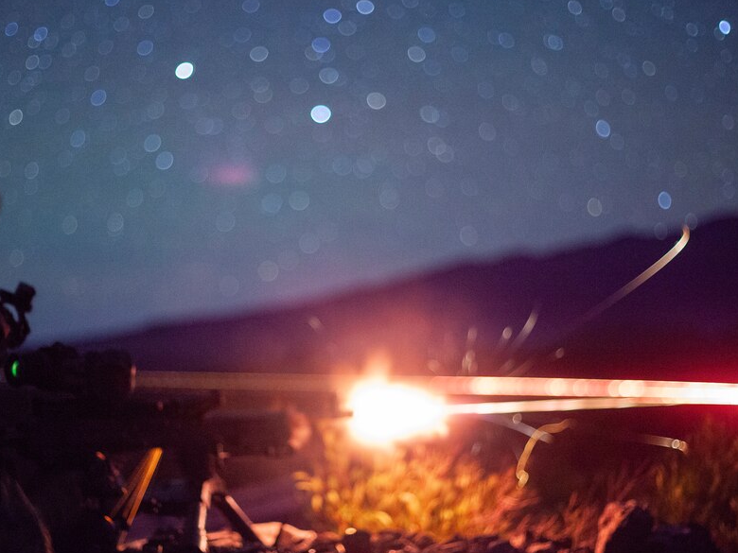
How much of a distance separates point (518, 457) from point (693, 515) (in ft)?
17.2

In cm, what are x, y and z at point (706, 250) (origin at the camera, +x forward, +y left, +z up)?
(4652, -2062, 154)

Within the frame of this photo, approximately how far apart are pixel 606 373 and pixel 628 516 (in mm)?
16414

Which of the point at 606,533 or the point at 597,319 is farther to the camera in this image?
the point at 597,319

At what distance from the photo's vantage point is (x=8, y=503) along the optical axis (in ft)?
9.86

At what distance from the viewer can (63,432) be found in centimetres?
423

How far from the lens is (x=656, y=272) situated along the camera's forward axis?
156 ft

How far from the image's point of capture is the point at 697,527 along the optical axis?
16.9 ft

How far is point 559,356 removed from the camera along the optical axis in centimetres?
2449

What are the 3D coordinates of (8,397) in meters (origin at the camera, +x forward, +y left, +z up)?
(4.36, 2.24, -0.76)

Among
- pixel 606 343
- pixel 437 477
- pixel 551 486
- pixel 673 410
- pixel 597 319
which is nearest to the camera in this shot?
pixel 437 477

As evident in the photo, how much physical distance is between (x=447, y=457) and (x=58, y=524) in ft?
23.4

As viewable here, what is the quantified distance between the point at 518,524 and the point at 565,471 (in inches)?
110

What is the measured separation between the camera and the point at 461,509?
6.62 meters

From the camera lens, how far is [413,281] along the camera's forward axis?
76.2m

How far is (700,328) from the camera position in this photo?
26077 millimetres

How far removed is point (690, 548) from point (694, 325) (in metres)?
24.8

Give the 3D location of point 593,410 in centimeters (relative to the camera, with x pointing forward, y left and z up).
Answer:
(1626, -488, -294)

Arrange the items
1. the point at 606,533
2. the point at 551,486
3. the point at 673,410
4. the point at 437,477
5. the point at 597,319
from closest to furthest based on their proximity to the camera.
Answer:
1. the point at 606,533
2. the point at 437,477
3. the point at 551,486
4. the point at 673,410
5. the point at 597,319

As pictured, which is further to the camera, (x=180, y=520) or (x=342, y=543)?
(x=180, y=520)

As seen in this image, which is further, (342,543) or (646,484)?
(646,484)

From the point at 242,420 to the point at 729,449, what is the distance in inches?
220

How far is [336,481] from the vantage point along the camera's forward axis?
850 cm
